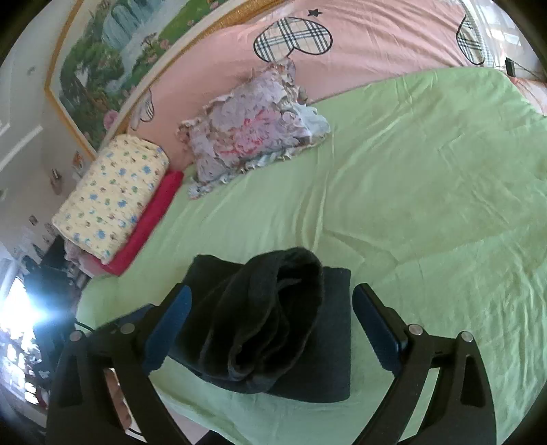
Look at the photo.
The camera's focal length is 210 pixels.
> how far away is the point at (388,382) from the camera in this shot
0.113 meters
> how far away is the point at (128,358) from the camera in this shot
0.047 meters
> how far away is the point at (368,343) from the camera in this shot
0.149 meters
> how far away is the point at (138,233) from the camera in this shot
0.626 meters
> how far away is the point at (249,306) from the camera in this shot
0.144 meters
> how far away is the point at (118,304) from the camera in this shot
0.458 meters
